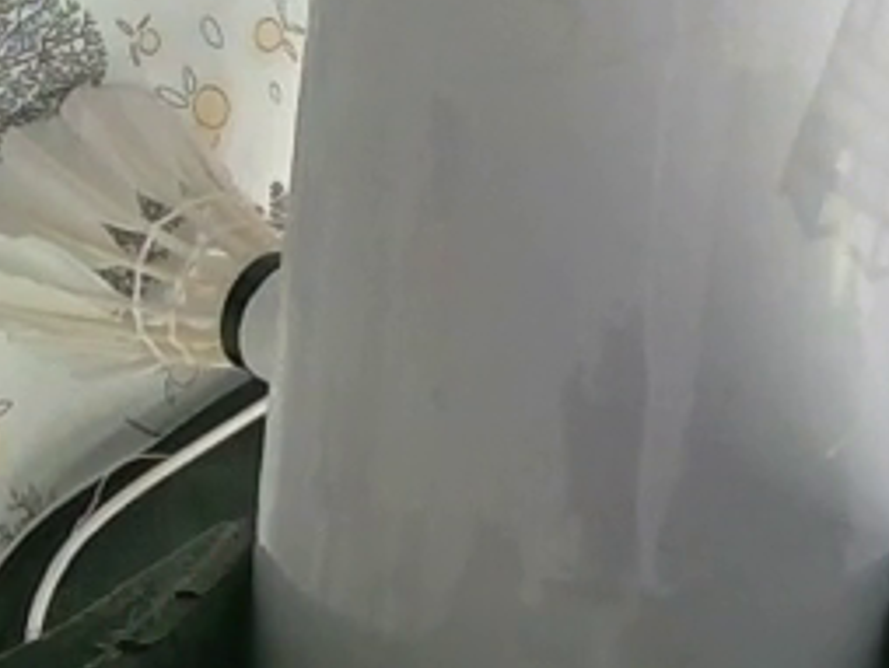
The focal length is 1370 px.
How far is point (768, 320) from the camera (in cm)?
10.9
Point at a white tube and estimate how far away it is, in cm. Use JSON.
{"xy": [579, 564], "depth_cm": 10.6}
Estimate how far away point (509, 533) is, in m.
0.11
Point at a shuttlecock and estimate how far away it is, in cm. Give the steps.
Position in the image: (127, 257)
Endpoints: (118, 373), (130, 93)
Apparent size = sqrt((130 - 118)^2 + (373 - 93)^2) = 280 px
Physical size: about 6.2 cm
Depth = focal length * physical size / apparent size = 1370 * 6.2 / 280 = 30.3 cm
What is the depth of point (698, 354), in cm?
10.7
